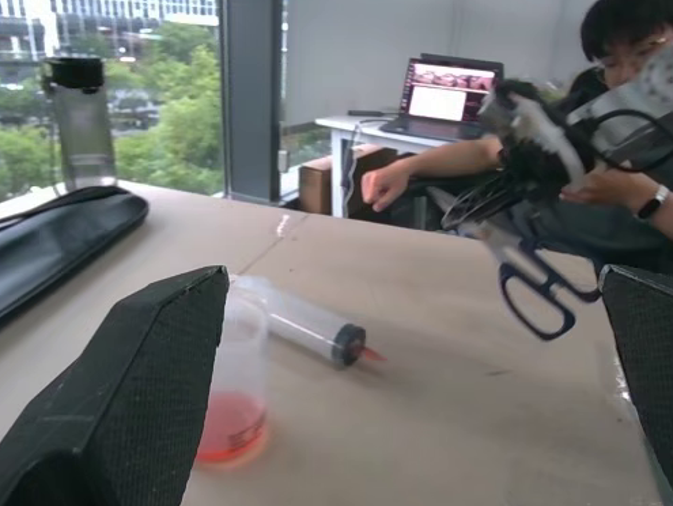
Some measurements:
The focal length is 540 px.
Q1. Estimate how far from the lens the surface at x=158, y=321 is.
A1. Roughly 7.4 cm.

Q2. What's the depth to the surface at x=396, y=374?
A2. It's roughly 42.3 cm from the lens.

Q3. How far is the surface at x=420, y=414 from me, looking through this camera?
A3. I'd estimate 38.0 cm.

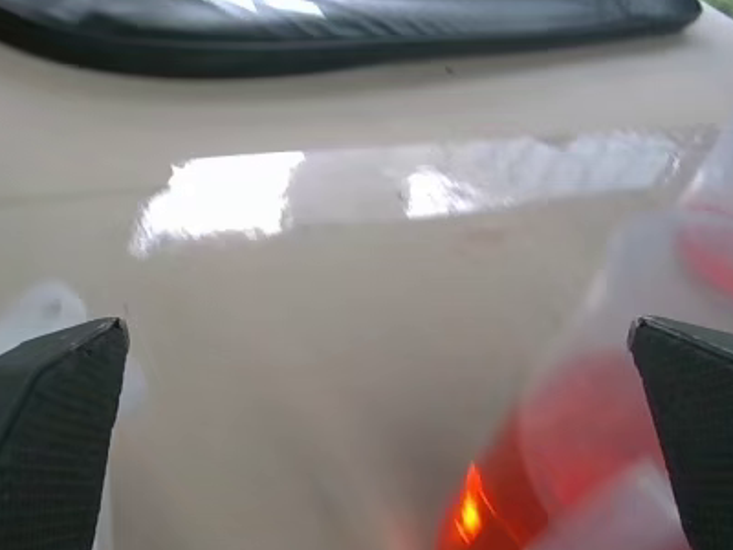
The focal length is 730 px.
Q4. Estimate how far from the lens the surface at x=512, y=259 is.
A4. Roughly 32.0 cm.

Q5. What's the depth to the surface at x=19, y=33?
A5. It's roughly 33.0 cm from the lens.

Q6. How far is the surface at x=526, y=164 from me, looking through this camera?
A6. I'd estimate 39.6 cm.

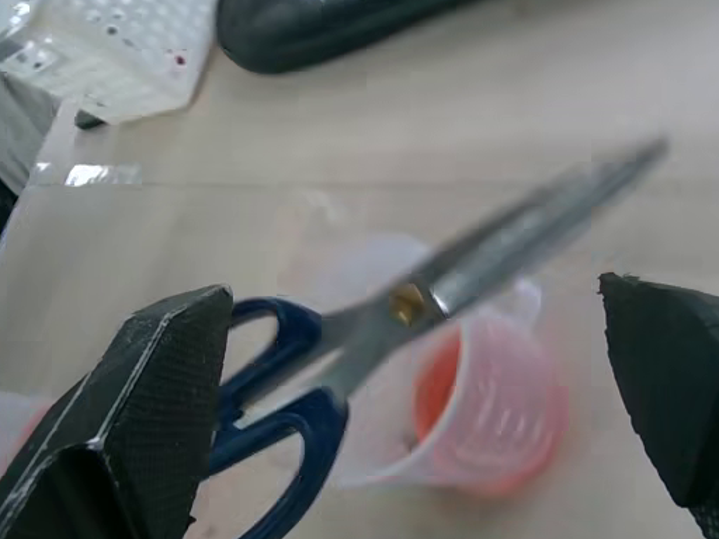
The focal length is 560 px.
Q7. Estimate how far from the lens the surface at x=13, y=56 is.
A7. Roughly 42.3 cm.

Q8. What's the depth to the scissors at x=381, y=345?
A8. It's roughly 13.9 cm from the lens.

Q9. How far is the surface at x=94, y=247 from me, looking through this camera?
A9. I'd estimate 45.2 cm.

